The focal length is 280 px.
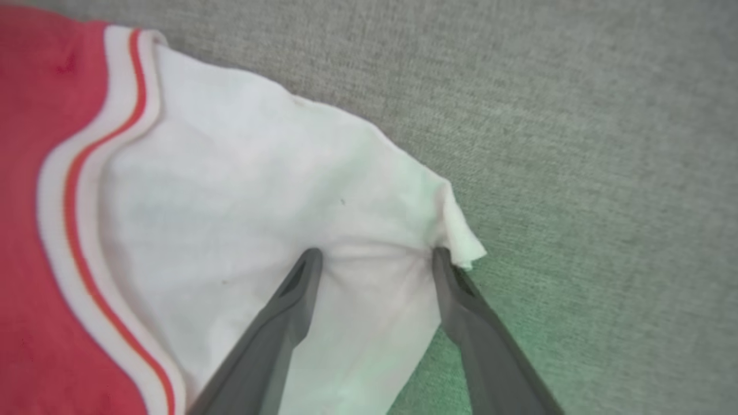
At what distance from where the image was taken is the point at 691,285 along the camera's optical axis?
0.090 metres

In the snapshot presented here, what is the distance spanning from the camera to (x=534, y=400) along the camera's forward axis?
5.8cm

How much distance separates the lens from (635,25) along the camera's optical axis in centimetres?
8.8

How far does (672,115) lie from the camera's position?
0.291ft

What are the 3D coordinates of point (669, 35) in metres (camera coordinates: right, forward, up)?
(0.098, 0.087, 0.056)

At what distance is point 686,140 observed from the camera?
0.089 m

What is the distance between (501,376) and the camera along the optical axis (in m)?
0.063

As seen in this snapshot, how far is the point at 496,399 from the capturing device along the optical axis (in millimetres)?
60

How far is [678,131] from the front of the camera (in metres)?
0.089

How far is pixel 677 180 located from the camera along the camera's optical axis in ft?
0.292
